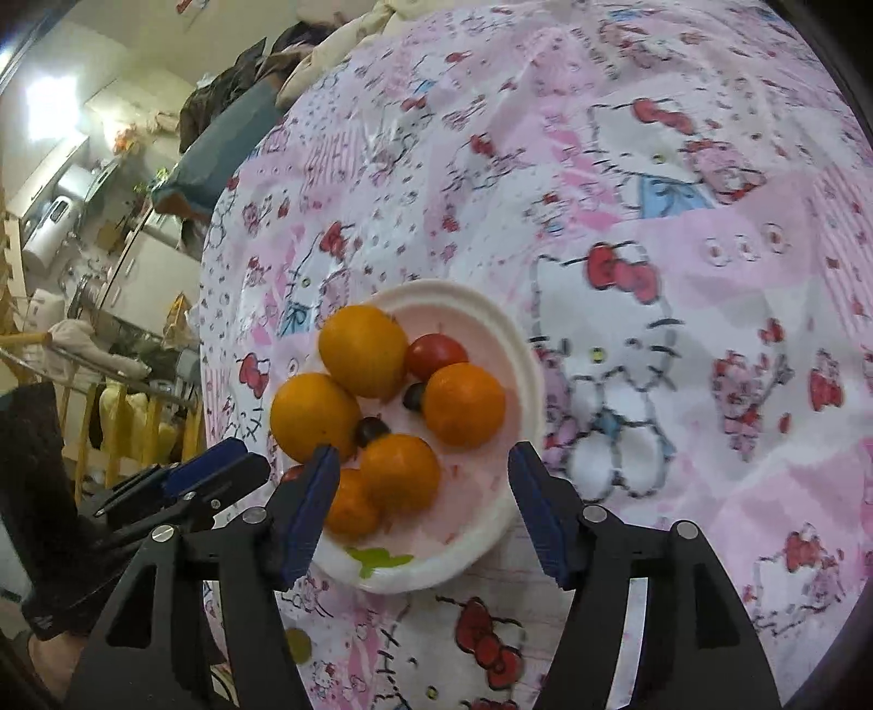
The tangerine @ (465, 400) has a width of 42 mm.
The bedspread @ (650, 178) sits 152 mm from the camera.
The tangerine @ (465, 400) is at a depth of 159 mm.
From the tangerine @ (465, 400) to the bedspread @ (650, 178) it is 182 mm.
